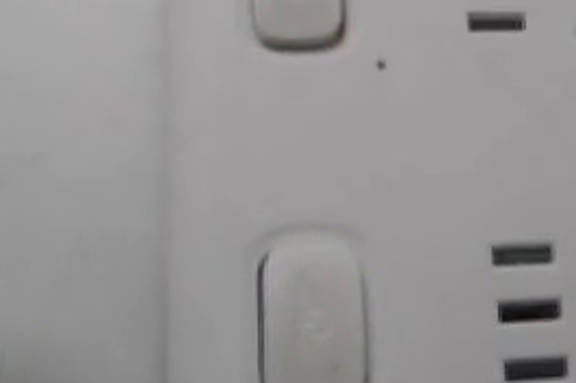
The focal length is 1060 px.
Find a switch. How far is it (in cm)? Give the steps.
Pixel: (315, 364)
Edges: (260, 323), (364, 323)
Apparent span = 364 - 260 = 104 px
Real span ≈ 1.1 cm
Depth = focal length · real span / apparent span = 1060 · 1.1 / 104 = 11.2 cm
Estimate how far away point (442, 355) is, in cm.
11.8
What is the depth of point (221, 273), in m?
0.119
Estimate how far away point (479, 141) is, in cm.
12.8
